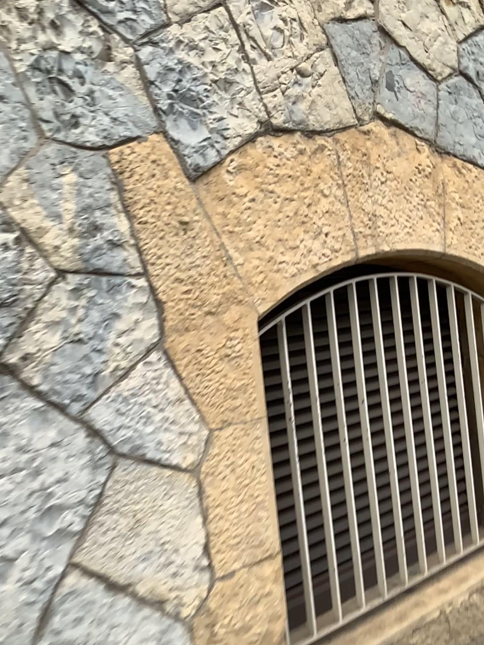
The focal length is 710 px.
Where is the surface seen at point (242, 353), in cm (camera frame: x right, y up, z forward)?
(0, -8, 181)

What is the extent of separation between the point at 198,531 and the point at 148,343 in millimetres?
468

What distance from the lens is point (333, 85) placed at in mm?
2094

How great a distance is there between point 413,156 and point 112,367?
1.35 metres

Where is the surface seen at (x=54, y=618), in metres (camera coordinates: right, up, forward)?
(-0.37, -0.59, 1.44)

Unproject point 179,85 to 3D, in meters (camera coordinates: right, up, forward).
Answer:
(-0.15, 0.57, 1.71)

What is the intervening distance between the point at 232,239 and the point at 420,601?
1386 millimetres

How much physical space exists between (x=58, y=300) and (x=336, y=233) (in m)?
0.91

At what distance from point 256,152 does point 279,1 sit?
46 cm

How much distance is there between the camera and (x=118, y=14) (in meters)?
1.61

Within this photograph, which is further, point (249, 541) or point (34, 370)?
point (249, 541)

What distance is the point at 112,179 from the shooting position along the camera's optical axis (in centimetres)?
158

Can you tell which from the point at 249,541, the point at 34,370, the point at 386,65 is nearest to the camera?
the point at 34,370

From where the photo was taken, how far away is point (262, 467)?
6.05ft

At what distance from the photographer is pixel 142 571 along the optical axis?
1.58 meters

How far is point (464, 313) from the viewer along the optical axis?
2.59 m

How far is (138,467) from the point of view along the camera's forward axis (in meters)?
1.60

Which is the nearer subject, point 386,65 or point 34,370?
point 34,370

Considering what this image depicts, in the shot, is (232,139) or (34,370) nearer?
(34,370)

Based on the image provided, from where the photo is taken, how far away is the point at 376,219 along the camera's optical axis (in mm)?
2204

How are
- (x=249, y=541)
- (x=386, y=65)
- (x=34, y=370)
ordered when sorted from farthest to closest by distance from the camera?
1. (x=386, y=65)
2. (x=249, y=541)
3. (x=34, y=370)

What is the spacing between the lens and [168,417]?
5.40 feet

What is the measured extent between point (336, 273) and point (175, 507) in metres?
0.93
